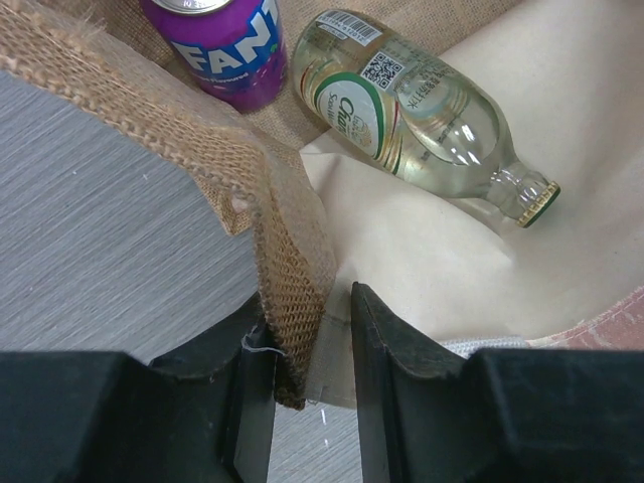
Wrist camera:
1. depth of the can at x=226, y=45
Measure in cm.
19 cm
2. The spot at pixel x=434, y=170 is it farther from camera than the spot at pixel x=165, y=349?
No
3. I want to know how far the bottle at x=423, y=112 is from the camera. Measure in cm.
20 cm
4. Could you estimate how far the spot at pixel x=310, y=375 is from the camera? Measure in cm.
12 cm
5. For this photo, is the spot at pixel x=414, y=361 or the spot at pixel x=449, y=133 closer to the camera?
The spot at pixel x=414, y=361
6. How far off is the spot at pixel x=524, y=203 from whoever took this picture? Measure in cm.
20 cm
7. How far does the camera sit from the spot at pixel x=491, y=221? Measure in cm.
21 cm
